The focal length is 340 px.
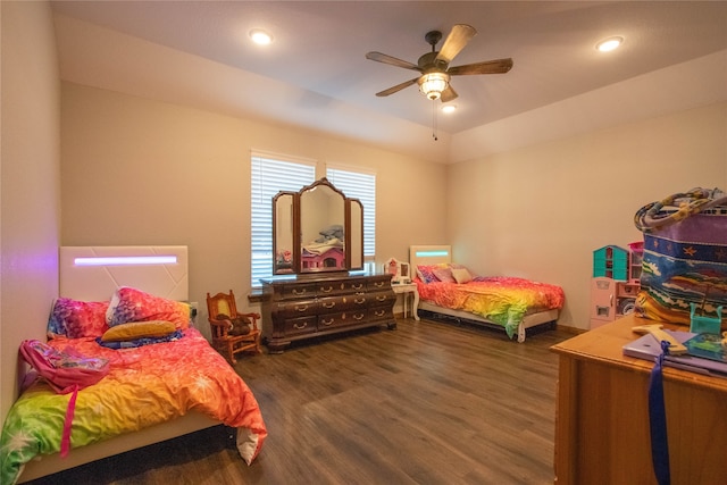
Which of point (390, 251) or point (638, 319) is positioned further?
point (390, 251)

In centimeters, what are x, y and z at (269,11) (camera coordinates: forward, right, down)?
(259, -73, -178)

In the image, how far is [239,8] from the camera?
101 inches

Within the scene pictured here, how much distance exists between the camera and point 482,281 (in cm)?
542

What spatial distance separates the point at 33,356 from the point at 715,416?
110 inches

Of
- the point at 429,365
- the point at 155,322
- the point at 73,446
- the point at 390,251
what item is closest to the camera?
the point at 73,446

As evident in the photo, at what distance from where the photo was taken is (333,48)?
3.09m

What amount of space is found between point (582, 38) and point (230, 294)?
430cm

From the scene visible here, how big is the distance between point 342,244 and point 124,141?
2711 millimetres

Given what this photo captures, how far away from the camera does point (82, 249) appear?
3.12m

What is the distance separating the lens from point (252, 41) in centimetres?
299

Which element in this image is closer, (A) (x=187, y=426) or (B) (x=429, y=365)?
(A) (x=187, y=426)

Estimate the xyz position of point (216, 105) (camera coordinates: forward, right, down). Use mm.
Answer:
(3818, -1676, -1566)

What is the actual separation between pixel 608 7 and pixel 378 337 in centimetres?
390

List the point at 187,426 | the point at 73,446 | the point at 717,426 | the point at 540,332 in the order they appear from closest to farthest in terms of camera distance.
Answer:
the point at 717,426 < the point at 73,446 < the point at 187,426 < the point at 540,332

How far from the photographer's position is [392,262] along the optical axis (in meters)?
5.28

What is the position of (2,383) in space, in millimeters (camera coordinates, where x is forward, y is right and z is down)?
(1467, -1578, 616)

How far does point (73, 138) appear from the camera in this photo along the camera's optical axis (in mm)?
3152

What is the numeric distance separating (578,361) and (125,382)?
2209 mm

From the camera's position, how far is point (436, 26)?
2775 millimetres

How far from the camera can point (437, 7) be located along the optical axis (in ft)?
8.36

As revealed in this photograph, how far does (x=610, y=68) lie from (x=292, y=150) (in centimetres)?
371

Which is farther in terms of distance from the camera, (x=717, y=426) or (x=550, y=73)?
(x=550, y=73)
